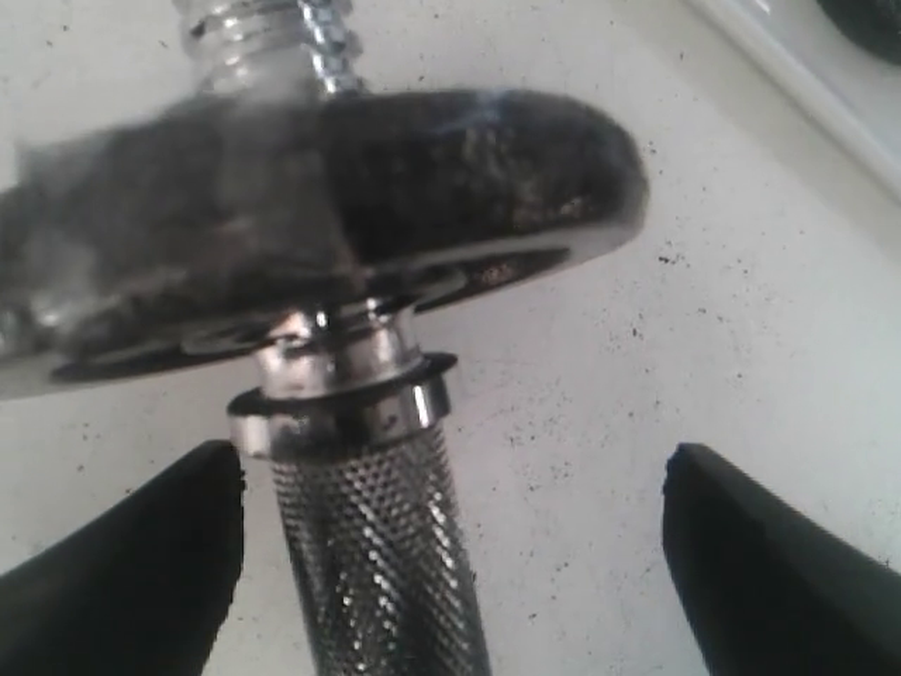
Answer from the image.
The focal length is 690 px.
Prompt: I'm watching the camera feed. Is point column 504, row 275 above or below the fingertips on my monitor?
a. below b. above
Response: b.

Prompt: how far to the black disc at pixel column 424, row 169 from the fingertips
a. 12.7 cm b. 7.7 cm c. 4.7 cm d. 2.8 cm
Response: b.

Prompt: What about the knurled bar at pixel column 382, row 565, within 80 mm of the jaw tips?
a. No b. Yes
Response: b.

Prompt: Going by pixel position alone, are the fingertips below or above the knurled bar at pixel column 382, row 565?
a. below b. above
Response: b.

